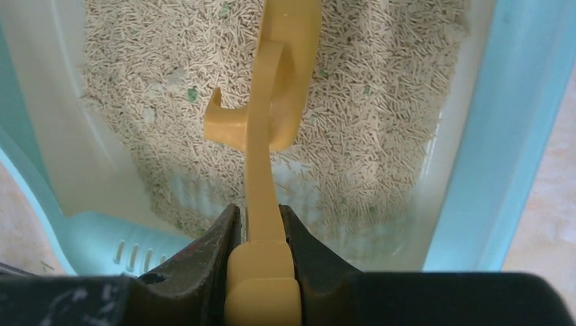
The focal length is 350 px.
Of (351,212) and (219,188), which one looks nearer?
(351,212)

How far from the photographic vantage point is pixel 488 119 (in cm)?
10.4

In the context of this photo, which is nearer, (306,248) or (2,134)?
(306,248)

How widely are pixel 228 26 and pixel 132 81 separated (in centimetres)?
10.0

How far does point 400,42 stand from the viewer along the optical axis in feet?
0.751

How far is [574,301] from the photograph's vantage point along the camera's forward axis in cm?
27.0

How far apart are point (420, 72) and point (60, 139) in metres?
0.281

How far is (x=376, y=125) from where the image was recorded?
25.6 cm

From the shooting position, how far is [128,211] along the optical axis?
345 millimetres

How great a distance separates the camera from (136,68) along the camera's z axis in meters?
0.287

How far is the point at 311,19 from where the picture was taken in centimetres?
16.7

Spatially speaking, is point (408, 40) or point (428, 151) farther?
point (428, 151)

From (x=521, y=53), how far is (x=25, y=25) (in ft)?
0.974

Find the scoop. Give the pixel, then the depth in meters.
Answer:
(276, 72), 0.164 meters

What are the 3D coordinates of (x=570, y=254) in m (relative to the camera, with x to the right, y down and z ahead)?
(0.203, 0.066, 0.258)

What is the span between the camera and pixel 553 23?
0.297ft

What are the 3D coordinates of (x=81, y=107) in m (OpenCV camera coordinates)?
(-0.181, -0.048, 0.292)

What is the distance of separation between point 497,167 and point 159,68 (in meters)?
0.258
